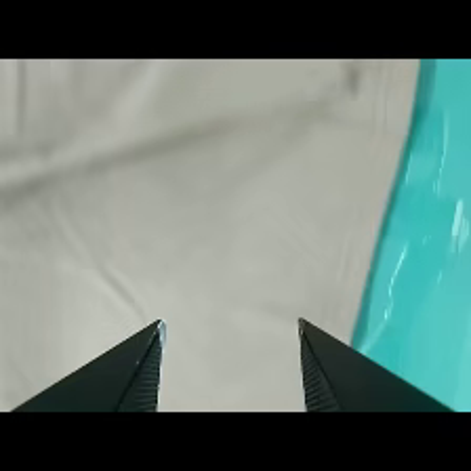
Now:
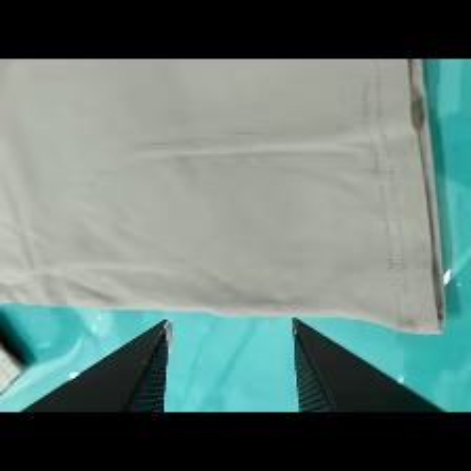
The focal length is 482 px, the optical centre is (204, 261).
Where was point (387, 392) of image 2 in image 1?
on the gripper
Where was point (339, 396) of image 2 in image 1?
on the gripper
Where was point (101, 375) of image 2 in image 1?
on the gripper
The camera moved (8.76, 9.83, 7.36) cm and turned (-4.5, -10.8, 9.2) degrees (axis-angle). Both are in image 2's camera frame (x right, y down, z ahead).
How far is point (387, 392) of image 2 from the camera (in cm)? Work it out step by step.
Match in image 1: it moves with the camera, so can't triangulate
Depth ≈ 10.9 cm
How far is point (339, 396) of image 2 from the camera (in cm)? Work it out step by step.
Match in image 1: it moves with the camera, so can't triangulate
Depth ≈ 11.4 cm
